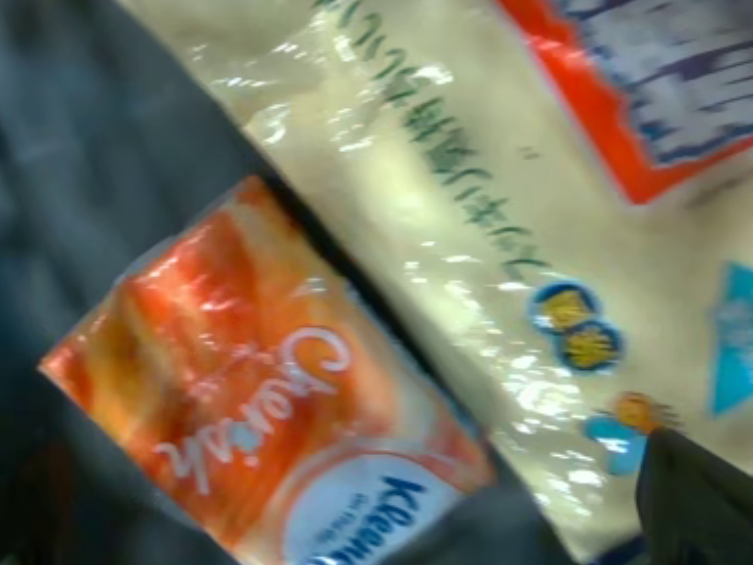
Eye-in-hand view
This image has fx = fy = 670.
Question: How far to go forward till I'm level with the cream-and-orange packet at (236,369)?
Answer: 3.2 centimetres

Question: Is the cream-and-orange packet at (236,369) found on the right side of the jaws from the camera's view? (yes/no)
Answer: no

